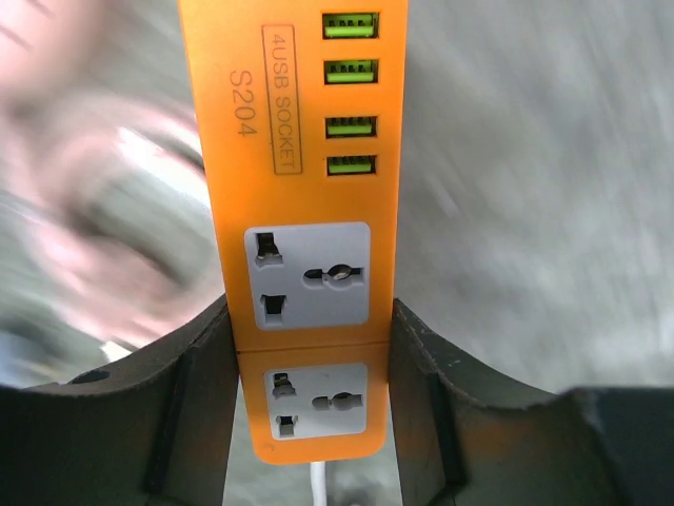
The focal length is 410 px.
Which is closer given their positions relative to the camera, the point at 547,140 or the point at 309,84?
the point at 309,84

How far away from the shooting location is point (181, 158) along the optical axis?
0.550 ft

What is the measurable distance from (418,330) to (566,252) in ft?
0.39

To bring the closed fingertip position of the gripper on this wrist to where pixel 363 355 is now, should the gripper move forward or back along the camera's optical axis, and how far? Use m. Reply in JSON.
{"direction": "back", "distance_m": 0.020}

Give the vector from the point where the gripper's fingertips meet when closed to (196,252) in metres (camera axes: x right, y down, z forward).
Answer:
(-0.057, -0.019, 0.036)

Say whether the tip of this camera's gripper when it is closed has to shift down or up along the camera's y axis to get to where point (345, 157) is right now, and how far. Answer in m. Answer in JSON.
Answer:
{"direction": "up", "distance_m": 0.042}

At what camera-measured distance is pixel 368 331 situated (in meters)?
0.12

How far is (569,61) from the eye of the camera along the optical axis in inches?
6.19

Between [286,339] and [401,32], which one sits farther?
[286,339]

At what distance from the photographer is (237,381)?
0.13 meters

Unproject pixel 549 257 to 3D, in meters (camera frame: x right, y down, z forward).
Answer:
(0.099, 0.001, 0.190)

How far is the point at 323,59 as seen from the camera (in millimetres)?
90

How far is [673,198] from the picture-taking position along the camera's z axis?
0.589 ft

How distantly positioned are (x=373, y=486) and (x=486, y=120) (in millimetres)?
214

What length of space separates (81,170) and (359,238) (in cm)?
13.0

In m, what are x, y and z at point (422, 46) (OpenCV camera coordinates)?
(0.033, -0.079, 0.154)

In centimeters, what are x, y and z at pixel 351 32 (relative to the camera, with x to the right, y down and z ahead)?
(0.3, -4.8, 8.8)

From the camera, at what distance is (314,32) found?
87 millimetres

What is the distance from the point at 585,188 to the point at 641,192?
0.03 metres

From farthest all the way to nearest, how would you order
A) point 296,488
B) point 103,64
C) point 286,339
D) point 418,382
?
point 296,488 → point 103,64 → point 286,339 → point 418,382

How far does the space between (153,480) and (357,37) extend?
3.80 inches

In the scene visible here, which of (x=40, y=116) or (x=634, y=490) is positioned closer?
(x=634, y=490)

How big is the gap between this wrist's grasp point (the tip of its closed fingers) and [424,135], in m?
0.08

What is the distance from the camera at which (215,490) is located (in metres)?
0.10

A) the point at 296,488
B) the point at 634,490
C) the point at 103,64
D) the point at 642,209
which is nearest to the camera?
the point at 634,490

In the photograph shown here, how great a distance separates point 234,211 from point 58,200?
117 millimetres

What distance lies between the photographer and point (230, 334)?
11.7 cm
